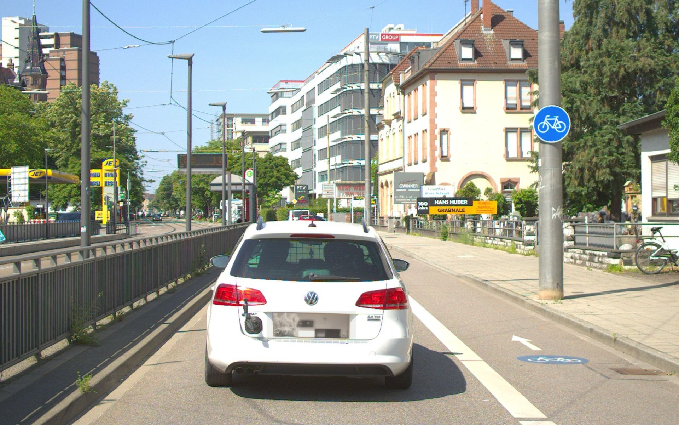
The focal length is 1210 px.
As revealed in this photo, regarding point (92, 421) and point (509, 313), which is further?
point (509, 313)

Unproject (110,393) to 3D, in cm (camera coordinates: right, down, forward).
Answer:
(-185, 150, 987)

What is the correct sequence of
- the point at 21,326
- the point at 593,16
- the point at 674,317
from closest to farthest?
the point at 21,326
the point at 674,317
the point at 593,16

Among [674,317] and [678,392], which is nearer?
[678,392]

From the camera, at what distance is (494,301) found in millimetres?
22417

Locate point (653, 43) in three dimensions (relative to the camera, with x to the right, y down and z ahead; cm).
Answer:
(1193, -619, 4573)

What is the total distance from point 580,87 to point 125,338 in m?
35.8

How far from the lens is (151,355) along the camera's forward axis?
12462 millimetres

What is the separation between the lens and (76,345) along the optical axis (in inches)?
489

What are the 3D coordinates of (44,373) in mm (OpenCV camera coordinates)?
(-2584, 1450, 10712)

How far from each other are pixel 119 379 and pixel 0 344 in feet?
4.85

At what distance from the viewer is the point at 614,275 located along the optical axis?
2671cm

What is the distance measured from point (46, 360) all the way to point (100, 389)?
45.5 inches

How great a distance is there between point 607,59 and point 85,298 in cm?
3478

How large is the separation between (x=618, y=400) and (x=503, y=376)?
6.04ft

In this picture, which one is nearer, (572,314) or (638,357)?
(638,357)

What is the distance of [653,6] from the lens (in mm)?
45662

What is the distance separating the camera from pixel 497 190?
74.6 metres

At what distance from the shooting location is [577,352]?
14.3 meters

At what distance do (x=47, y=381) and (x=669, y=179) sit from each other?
74.2 ft

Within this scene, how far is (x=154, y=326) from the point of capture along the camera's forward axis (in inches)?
595

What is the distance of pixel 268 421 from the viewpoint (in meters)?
9.06

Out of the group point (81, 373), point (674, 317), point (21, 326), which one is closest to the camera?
point (21, 326)
